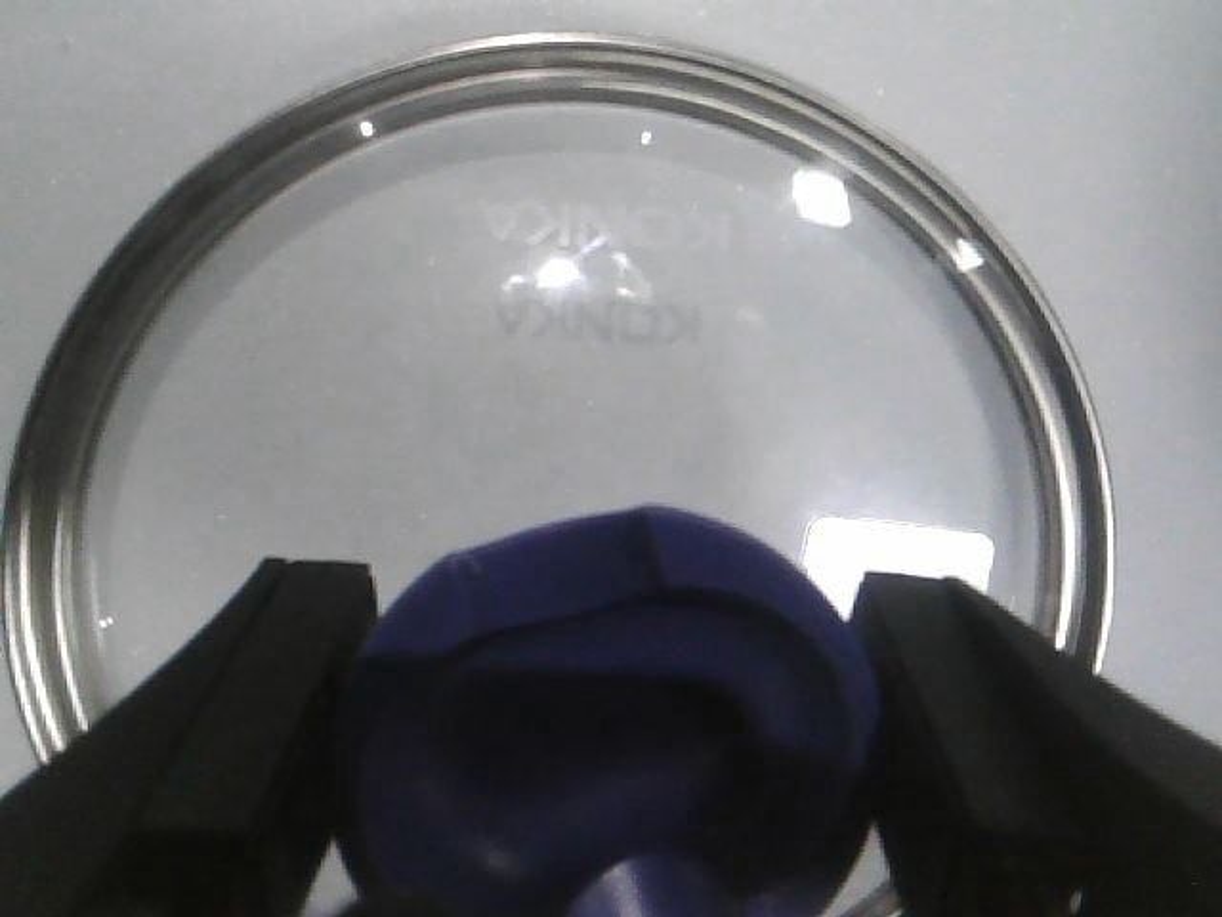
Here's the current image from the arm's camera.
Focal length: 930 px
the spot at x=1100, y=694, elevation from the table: 8 cm
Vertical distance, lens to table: 15 cm
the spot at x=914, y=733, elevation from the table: 8 cm
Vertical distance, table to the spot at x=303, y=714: 8 cm
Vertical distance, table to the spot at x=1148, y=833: 9 cm
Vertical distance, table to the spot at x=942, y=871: 9 cm
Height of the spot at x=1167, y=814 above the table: 9 cm
